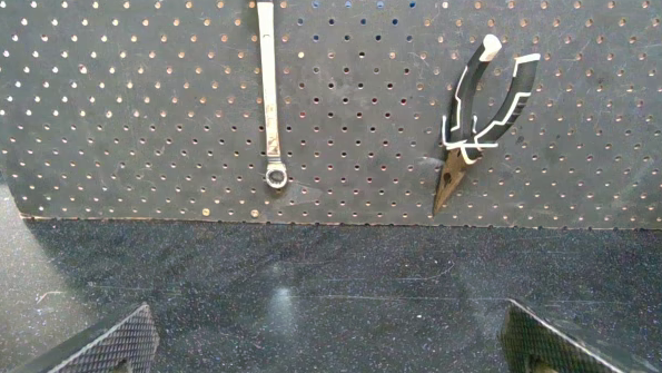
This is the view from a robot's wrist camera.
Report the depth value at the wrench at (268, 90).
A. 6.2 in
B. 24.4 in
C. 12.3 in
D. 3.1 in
C.

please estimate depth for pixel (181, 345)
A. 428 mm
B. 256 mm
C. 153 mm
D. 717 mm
B.

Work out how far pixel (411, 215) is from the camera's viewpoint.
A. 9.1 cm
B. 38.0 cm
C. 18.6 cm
B.

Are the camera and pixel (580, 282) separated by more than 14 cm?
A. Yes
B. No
A.

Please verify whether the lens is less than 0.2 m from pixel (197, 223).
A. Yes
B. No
B.

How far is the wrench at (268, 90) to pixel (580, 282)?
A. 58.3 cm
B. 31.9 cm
B.

